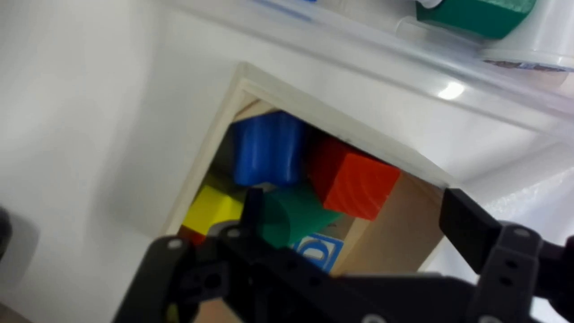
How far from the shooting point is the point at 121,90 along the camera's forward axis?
0.176 metres

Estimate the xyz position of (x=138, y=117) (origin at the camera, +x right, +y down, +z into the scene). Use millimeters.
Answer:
(-84, -25, 183)

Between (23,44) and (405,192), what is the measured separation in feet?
0.713

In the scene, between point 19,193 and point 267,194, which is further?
point 19,193

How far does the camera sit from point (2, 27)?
0.158 m

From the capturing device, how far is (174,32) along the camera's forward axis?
0.169 m

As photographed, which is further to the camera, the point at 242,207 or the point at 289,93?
the point at 289,93

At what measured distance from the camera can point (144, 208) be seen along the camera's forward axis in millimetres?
205

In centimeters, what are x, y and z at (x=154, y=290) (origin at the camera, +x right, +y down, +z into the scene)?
(-3.6, 3.4, 8.7)

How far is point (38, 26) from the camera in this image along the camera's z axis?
0.523 feet

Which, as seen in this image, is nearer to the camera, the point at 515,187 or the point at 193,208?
the point at 193,208

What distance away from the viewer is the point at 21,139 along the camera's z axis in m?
0.179

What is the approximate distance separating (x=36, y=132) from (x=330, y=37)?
168 mm

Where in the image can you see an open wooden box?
(345, 128)

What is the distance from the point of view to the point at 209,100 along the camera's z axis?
185 millimetres

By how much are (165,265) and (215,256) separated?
0.063 feet

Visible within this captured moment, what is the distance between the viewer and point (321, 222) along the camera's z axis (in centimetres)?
15.1

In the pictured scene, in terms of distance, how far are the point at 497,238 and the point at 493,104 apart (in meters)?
0.125

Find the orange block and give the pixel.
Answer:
[360, 186]
